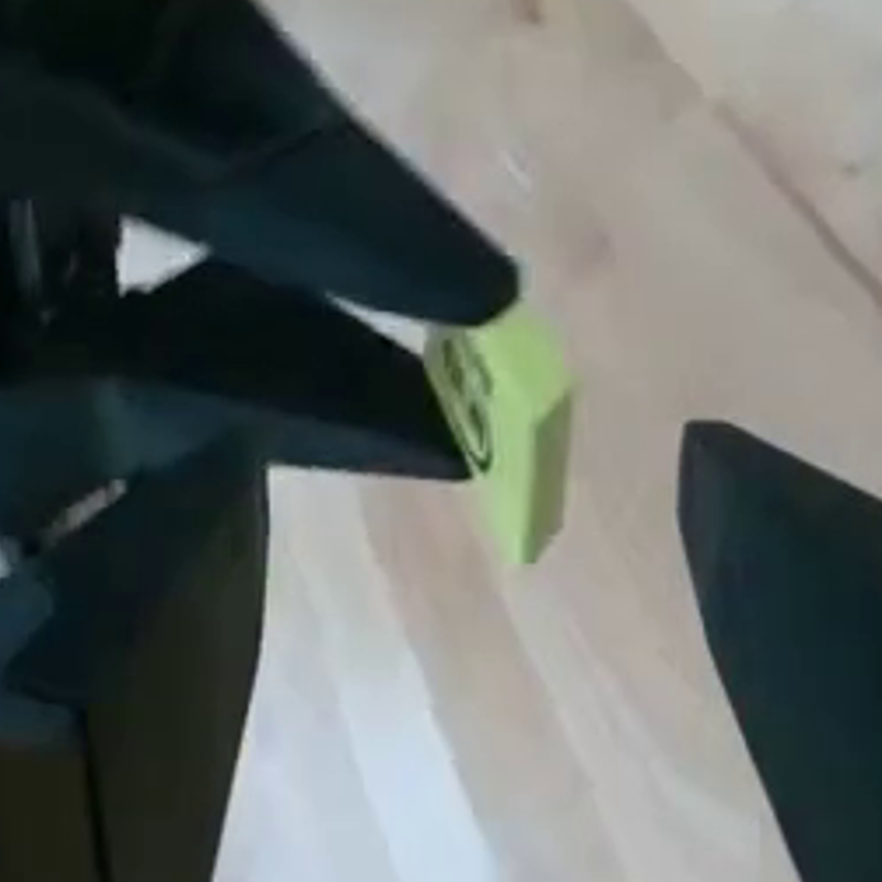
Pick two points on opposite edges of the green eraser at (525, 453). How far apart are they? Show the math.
Actual size ≈ 2.4 cm
Edge pixels: (483, 328), (552, 533)
Size in the image = √((552 - 483)² + (533 - 328)²) = 216 px
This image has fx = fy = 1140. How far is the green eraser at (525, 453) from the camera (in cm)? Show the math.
Distance = focal length · actual size / size in the image = 1140 · 2.4 / 216 = 12.7 cm
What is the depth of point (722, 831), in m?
0.253
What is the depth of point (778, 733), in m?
0.087
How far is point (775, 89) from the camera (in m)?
0.266
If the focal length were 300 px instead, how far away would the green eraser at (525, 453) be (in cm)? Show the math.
Distance = focal length · actual size / size in the image = 300 · 2.4 / 216 = 3.3 cm
